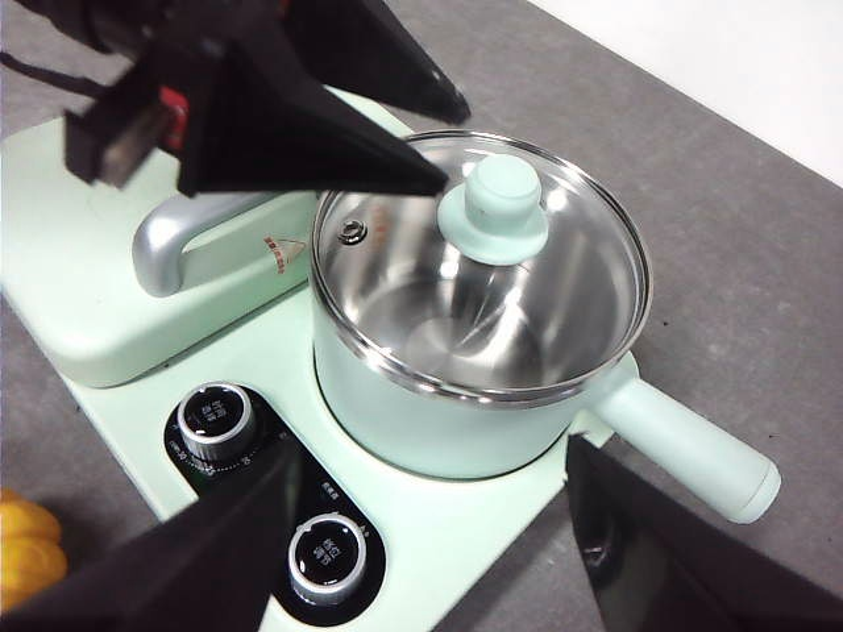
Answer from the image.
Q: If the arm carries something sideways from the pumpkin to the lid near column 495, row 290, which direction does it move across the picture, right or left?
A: Right.
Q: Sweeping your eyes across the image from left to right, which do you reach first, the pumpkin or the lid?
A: The pumpkin.
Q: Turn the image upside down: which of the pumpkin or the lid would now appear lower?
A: The lid.
